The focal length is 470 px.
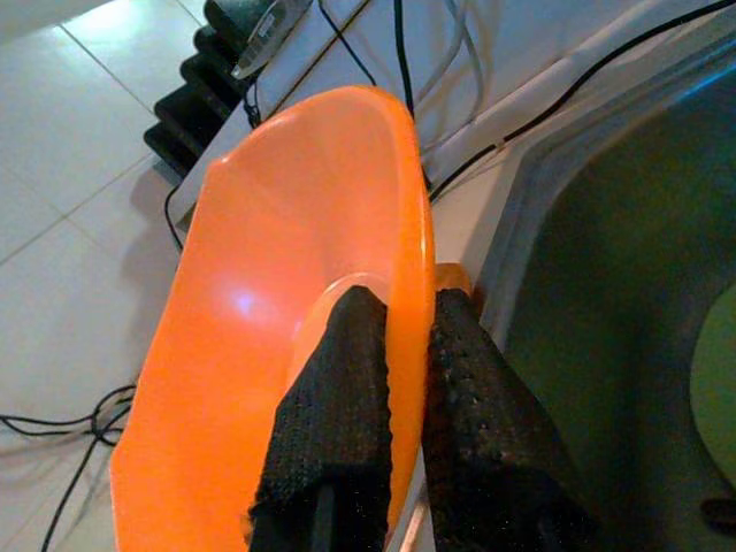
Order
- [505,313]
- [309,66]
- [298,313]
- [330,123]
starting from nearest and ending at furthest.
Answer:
[330,123] → [298,313] → [505,313] → [309,66]

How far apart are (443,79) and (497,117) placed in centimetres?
6.6

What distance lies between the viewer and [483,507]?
61mm

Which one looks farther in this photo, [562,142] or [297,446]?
[562,142]

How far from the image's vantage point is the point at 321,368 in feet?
0.227

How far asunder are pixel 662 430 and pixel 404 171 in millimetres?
317

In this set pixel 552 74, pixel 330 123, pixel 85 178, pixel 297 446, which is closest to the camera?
pixel 297 446

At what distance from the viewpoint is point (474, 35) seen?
415 mm

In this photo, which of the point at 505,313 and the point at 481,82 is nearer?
the point at 505,313

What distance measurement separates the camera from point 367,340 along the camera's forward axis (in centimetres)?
7.4

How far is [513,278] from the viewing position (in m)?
0.294

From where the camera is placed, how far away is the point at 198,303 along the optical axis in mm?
225

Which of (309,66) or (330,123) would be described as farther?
(309,66)

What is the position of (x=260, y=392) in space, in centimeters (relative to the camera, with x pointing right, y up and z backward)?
(-4.9, -5.7, -21.4)

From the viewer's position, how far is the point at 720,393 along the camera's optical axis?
1.004 feet

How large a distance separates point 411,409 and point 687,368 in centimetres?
34.9

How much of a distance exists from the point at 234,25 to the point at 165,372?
505 millimetres

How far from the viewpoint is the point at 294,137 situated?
175 millimetres

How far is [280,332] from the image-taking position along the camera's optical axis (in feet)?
0.718

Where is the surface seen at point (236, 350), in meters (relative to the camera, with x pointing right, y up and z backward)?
(-0.063, -0.039, -0.223)

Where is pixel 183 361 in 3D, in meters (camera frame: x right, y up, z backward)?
(-0.088, -0.044, -0.220)

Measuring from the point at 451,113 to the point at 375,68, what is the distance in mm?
91

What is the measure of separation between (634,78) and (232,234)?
0.337m
